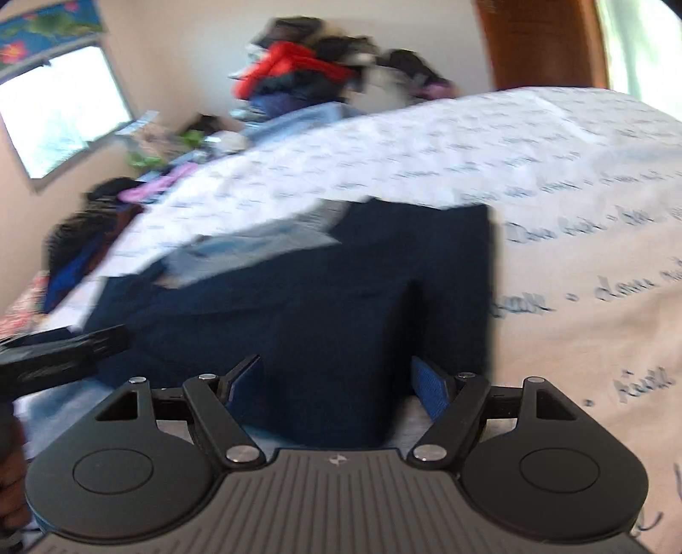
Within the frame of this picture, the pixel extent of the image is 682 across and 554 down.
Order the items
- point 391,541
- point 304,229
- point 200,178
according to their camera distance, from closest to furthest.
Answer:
point 391,541, point 304,229, point 200,178

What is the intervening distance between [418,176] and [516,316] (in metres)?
0.210

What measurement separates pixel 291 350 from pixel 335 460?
0.117 m

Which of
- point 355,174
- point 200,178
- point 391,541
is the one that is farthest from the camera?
point 200,178

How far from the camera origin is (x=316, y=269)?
0.232m

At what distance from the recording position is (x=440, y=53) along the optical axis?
1732 mm

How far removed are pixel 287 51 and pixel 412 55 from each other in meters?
0.872

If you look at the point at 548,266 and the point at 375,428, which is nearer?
the point at 375,428

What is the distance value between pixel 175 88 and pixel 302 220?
3.005 metres

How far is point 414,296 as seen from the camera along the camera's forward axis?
0.537 ft

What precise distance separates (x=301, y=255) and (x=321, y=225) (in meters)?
0.049

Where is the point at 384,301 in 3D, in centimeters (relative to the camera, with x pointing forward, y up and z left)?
(16.5, -0.9, -2.4)

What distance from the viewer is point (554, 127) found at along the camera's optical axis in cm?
32.7

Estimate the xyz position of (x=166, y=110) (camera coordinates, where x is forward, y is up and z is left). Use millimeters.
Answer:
(2267, 1572, 1538)

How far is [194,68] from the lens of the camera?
2121mm

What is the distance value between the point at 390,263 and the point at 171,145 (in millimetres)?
2444

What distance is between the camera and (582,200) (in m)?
0.205

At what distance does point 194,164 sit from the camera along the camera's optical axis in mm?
1003

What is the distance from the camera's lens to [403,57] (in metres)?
1.705

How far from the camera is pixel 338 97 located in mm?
1632

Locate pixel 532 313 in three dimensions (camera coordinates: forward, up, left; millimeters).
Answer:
(155, -16, -110)

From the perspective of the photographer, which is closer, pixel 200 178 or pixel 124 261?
pixel 124 261

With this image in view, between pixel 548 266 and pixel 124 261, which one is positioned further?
pixel 124 261
